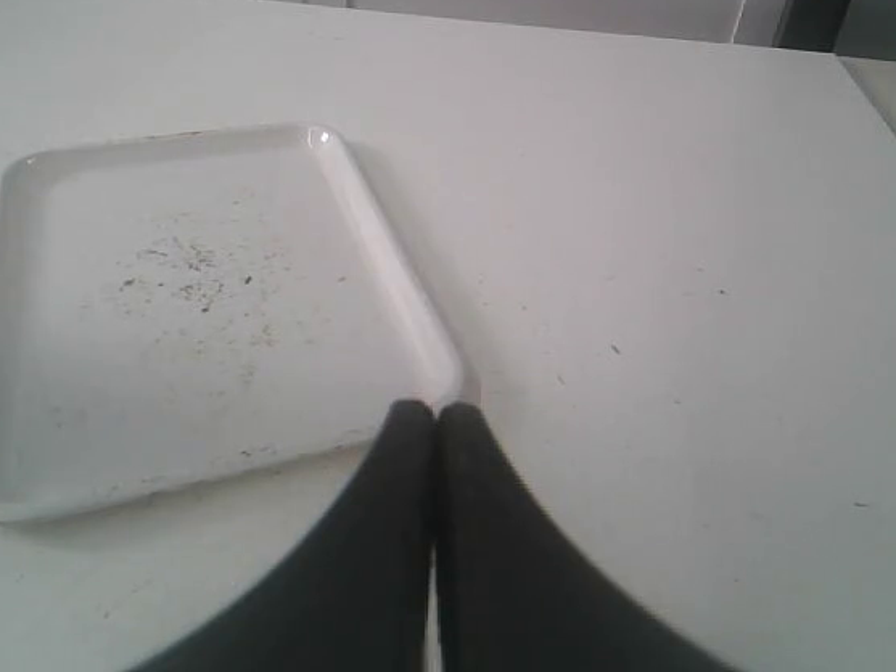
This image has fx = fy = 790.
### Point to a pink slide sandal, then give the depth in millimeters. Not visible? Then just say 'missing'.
missing

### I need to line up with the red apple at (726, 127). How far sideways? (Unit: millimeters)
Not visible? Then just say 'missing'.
missing

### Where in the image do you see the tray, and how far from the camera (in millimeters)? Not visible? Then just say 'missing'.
(21, 430), 317 mm

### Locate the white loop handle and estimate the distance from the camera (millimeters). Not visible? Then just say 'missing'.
missing

